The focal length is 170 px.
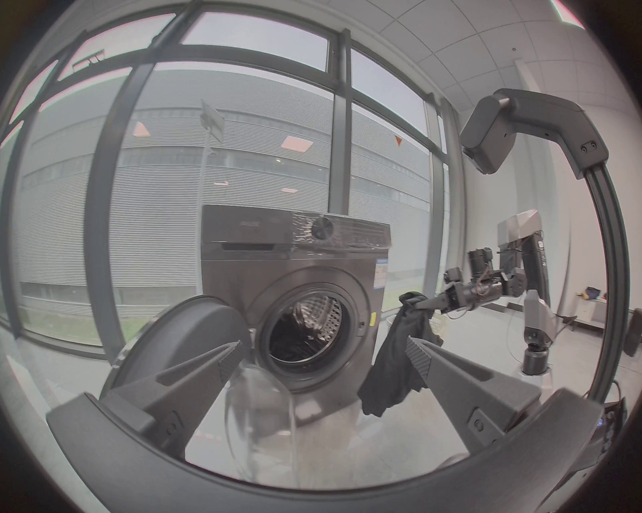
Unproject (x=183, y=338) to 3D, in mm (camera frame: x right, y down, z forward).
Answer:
(-122, 73, 121)

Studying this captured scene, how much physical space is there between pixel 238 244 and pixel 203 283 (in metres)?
0.12

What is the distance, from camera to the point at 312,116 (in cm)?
107.2

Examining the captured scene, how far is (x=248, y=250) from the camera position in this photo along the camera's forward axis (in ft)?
1.24

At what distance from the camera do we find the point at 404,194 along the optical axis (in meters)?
1.61

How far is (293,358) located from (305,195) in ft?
3.12

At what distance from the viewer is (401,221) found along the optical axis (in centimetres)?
163.5

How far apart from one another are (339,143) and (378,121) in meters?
0.68

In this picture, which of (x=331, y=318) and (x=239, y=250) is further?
(x=331, y=318)

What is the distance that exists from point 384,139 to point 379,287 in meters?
1.50

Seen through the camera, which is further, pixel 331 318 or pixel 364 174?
pixel 364 174

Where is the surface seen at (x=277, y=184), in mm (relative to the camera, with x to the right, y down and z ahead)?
(-265, -446, 1021)

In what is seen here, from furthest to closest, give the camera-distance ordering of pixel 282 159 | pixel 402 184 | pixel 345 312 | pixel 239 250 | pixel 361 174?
pixel 402 184, pixel 361 174, pixel 282 159, pixel 345 312, pixel 239 250

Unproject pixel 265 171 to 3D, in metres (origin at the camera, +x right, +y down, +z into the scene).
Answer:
(-0.333, -0.523, 0.976)

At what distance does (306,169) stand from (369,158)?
61.1cm

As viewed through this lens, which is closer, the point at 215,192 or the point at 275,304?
the point at 275,304

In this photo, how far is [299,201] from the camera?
1.10m

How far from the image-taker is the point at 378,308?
62.0 centimetres

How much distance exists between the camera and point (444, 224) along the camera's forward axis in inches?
72.42

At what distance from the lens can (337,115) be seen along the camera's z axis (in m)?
1.09

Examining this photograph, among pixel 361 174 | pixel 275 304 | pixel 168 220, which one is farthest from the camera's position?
pixel 361 174

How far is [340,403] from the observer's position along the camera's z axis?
0.61 metres

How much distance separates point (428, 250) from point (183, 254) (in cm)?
239.9
